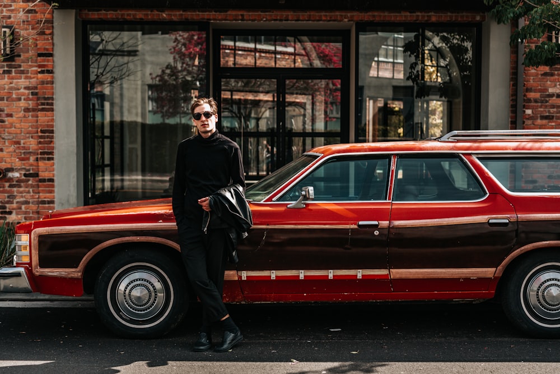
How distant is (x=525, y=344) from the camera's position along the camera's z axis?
5684mm

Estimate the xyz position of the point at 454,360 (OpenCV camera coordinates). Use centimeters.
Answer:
(132, 132, 525)

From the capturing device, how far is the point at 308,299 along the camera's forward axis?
5.79 meters

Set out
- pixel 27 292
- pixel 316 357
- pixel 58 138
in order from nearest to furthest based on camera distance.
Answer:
pixel 316 357 < pixel 27 292 < pixel 58 138

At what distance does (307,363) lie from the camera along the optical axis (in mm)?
5164

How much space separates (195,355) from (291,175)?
5.58ft

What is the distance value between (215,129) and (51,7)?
5378 millimetres

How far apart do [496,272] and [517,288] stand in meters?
0.23

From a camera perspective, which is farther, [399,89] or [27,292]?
[399,89]

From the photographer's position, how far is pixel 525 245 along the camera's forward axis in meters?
5.74

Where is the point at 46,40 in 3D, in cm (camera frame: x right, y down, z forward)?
(-339, -212, 1004)

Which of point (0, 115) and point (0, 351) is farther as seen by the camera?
point (0, 115)

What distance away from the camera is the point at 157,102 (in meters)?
10.4

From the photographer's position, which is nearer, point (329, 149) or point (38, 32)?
point (329, 149)

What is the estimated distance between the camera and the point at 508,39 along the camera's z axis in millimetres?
10164

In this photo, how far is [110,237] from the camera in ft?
18.8

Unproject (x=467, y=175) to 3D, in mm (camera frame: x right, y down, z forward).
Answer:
(1609, -101, 5941)

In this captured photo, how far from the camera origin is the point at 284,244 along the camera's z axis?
224 inches

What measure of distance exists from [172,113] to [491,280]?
19.8 ft

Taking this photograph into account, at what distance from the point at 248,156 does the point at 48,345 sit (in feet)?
18.6

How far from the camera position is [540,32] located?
304 inches

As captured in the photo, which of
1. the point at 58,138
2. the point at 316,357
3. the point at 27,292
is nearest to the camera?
the point at 316,357

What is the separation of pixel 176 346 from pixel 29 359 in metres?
1.12
